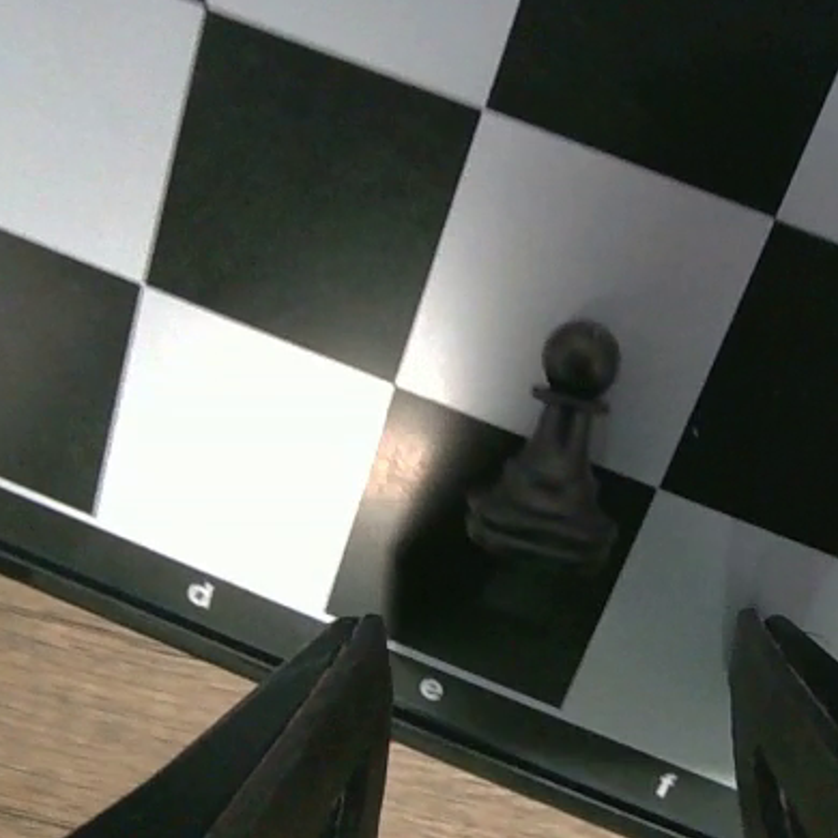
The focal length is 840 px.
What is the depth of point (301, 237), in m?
0.09
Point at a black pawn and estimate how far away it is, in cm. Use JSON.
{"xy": [542, 514], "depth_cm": 9.5}
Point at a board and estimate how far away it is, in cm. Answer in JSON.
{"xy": [256, 145], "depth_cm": 9.0}
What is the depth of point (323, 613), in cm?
10.4
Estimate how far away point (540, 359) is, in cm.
9.2
